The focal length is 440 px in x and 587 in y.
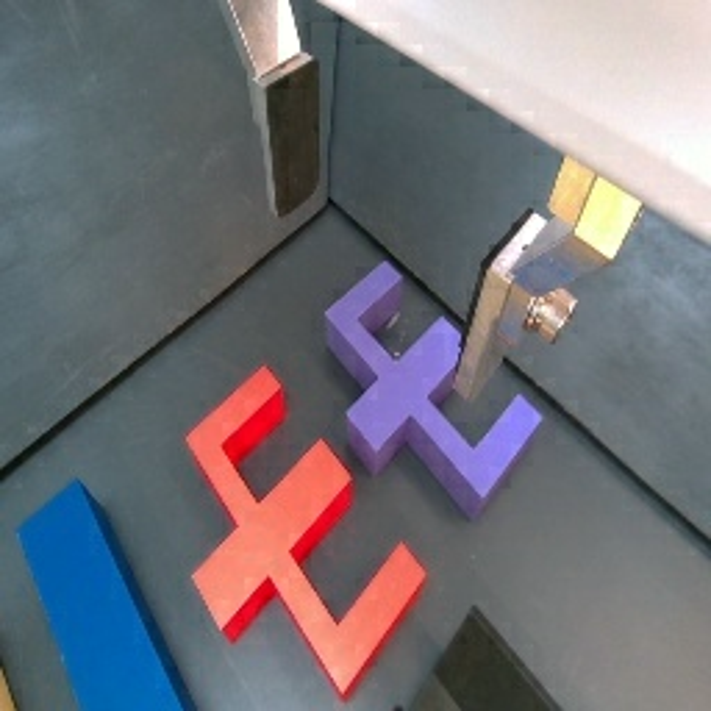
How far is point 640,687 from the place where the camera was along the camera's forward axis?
0.250 meters

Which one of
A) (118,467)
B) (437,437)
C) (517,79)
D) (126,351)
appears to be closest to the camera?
(517,79)

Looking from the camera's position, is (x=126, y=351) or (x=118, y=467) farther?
(x=126, y=351)

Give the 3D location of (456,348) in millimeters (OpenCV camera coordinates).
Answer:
(81, -6, 323)

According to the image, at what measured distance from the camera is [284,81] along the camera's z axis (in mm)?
159

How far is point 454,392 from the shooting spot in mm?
341

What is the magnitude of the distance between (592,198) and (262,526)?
0.730ft

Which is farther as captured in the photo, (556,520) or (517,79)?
(556,520)

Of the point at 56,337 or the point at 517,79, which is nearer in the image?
the point at 517,79

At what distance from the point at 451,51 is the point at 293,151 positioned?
0.119m

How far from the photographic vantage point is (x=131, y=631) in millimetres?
230

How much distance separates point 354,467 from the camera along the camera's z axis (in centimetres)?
31.4

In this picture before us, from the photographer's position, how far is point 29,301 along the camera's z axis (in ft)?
1.008

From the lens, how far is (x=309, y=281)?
397 mm

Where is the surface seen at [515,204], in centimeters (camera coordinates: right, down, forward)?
(13.3, -9.2, 34.3)

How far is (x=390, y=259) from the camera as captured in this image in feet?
1.345

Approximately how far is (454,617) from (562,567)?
0.254 ft

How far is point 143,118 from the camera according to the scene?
34.1 cm

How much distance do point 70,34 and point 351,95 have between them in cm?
23.5

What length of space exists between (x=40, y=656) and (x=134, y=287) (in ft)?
0.645

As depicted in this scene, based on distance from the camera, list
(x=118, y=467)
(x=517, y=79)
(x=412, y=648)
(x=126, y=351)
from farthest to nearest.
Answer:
1. (x=126, y=351)
2. (x=118, y=467)
3. (x=412, y=648)
4. (x=517, y=79)

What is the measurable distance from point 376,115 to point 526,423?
10.05 inches

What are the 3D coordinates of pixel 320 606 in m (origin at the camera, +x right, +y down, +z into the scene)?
(-0.015, 0.104, 0.242)
